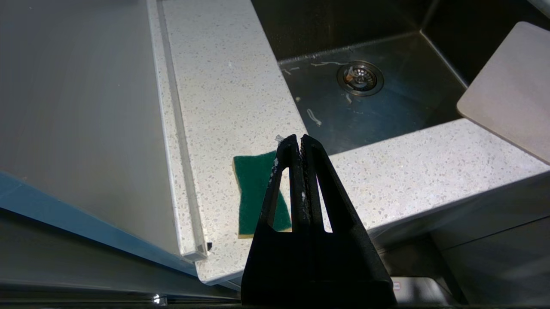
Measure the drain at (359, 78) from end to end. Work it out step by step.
True size ≈ 11.8 cm
Edge pixels: (337, 78), (383, 78)
Apparent size = 383 - 337 = 46 px
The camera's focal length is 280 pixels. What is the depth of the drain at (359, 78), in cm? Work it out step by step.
Distance = focal length * true size / apparent size = 280 * 11.8 / 46 = 71.8 cm
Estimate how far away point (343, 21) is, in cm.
68.3
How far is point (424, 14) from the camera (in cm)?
72.8
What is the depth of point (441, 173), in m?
0.349
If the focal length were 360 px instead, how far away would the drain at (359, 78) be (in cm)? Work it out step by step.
Distance = focal length * true size / apparent size = 360 * 11.8 / 46 = 92.3 cm
